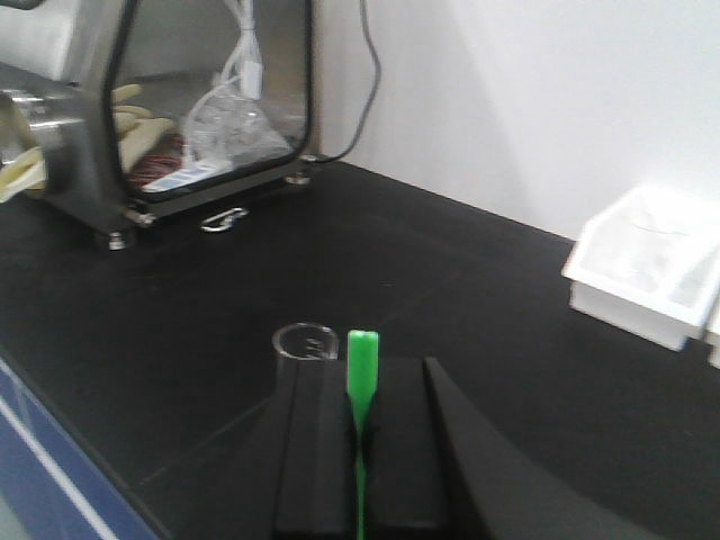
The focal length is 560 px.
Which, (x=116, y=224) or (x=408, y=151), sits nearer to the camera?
(x=116, y=224)

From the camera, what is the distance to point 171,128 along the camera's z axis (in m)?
0.904

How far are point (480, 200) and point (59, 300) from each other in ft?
2.277

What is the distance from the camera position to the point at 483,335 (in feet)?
2.189

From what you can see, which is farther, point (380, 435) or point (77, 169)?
point (77, 169)

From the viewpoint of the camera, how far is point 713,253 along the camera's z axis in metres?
0.677

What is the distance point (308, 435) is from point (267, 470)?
0.035 feet

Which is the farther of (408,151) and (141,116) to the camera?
(408,151)

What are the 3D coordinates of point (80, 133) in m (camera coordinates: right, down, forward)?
(-0.357, -0.153, 0.718)

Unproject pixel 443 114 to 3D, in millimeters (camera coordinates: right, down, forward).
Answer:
(155, -251, 1010)

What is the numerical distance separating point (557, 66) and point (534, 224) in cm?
25.9

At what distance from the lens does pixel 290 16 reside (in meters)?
0.930

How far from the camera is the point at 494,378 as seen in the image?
598 millimetres

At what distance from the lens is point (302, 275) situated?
2.519 ft

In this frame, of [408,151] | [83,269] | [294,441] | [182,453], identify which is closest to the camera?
[294,441]

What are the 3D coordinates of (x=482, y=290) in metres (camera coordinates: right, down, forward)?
(0.169, 0.053, 0.759)

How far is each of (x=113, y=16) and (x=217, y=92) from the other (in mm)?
235

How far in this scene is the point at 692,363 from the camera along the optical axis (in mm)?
639

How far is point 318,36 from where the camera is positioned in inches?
38.27

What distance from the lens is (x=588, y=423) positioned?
547mm

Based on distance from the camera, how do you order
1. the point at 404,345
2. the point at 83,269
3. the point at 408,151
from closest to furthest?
the point at 404,345
the point at 83,269
the point at 408,151

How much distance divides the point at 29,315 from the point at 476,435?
0.694m

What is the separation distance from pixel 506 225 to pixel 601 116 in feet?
0.739
